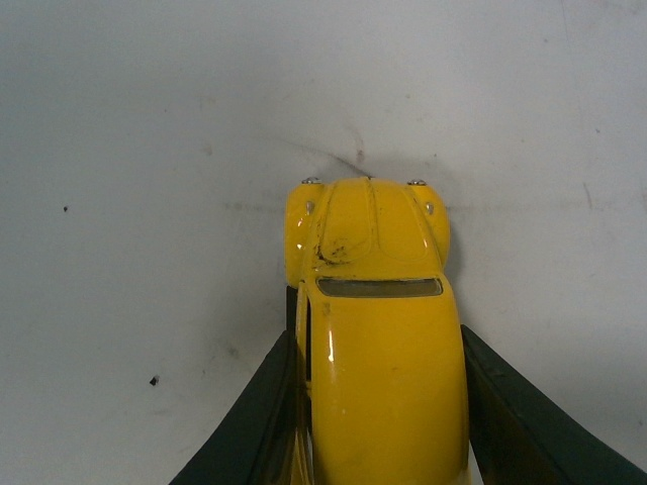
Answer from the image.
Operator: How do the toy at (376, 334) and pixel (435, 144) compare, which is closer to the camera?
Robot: The toy at (376, 334)
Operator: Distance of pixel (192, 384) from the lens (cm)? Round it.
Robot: ~11 cm
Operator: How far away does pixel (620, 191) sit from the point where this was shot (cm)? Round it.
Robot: ~15 cm
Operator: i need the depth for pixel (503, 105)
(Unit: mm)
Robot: ~159 mm
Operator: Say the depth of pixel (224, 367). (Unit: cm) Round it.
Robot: ~12 cm
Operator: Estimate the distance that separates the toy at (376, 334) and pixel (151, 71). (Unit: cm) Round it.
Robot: ~13 cm
